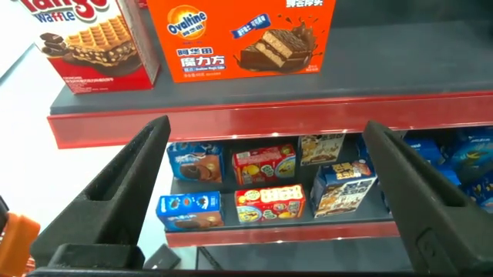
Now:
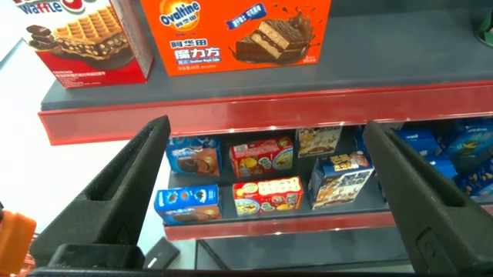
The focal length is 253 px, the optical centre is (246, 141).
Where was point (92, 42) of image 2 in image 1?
[102, 49]
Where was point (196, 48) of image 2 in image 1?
[202, 56]
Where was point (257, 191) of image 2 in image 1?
[259, 199]
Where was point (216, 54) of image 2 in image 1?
[220, 62]
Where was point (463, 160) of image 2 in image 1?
[466, 170]
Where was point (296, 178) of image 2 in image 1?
[299, 186]
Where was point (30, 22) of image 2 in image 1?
[44, 30]
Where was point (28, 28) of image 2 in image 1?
[41, 36]
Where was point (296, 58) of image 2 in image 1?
[298, 67]
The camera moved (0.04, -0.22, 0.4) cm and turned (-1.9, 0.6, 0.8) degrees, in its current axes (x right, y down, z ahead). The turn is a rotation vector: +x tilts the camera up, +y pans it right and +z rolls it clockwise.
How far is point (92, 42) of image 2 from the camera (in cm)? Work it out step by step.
In image 1: (102, 49)
Lens distortion: small
With the camera's turn undone = (102, 49) rotated by (1.9, -0.6, -0.8) degrees = (95, 41)
Parallax in x = 95 − 92 = 3 px, too small to triangulate
Depth ≈ 21.9 cm
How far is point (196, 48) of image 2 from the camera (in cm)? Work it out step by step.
In image 1: (202, 56)
Lens distortion: small
With the camera's turn undone = (202, 56) rotated by (1.9, -0.6, -0.8) degrees = (197, 47)
Parallax in x = 197 − 196 = 1 px, too small to triangulate
Depth ≈ 24.0 cm
